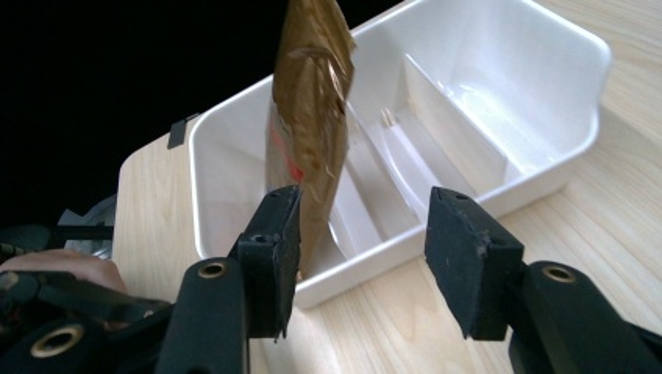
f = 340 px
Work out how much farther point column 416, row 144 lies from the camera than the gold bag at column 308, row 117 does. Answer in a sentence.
The offset in depth of point column 416, row 144 relative to the gold bag at column 308, row 117 is 0.124 m.
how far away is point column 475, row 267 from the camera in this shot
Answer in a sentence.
In camera coordinates, point column 475, row 267 has a depth of 0.074 m.
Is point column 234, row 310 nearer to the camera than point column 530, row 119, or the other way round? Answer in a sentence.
Looking at point column 530, row 119 and point column 234, row 310, the camera sits closer to point column 234, row 310.
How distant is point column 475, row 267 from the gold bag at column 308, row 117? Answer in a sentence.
The actual distance between the gold bag at column 308, row 117 and point column 475, row 267 is close to 0.108 m.
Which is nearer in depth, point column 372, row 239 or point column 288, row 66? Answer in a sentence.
When point column 372, row 239 and point column 288, row 66 are compared by distance to the camera, the closer is point column 288, row 66.
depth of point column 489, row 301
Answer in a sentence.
The z-distance from the camera to point column 489, row 301 is 0.074 m.
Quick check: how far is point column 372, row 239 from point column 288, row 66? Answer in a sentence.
A string stretched from point column 372, row 239 to point column 288, row 66 would measure 0.142 m.
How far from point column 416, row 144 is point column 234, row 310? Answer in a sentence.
The distance separating point column 234, row 310 and point column 416, row 144 is roughly 0.251 m.
